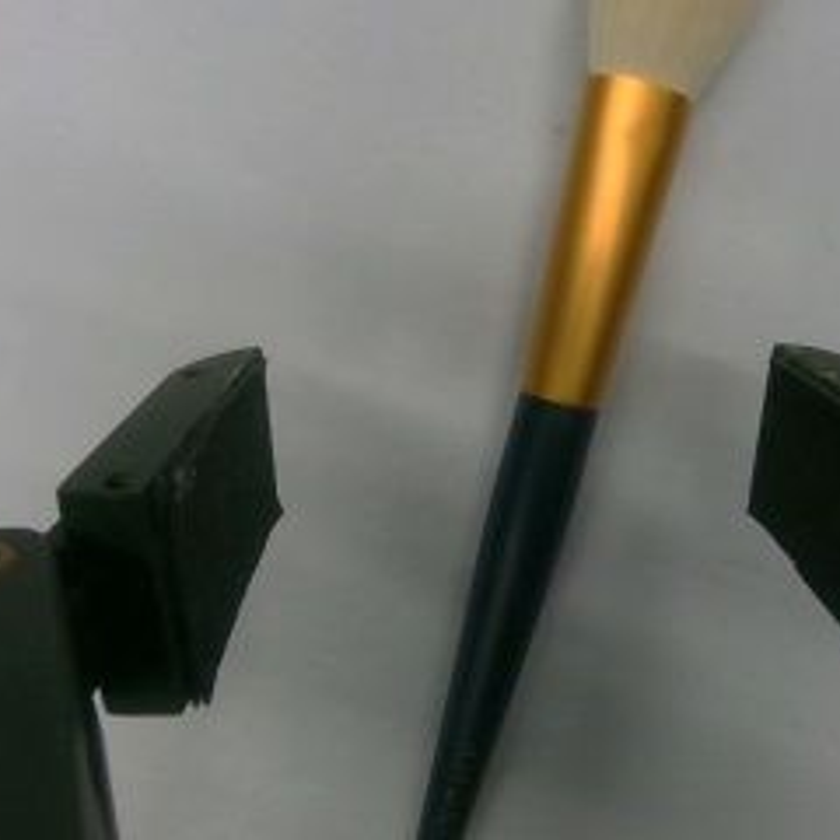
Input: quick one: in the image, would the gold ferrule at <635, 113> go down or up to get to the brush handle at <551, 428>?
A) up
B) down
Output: B) down
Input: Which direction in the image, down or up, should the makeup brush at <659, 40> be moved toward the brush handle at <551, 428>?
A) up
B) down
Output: B) down
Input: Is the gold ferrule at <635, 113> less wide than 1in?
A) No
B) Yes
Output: B) Yes
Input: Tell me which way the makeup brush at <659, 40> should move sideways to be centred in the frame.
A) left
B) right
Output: A) left
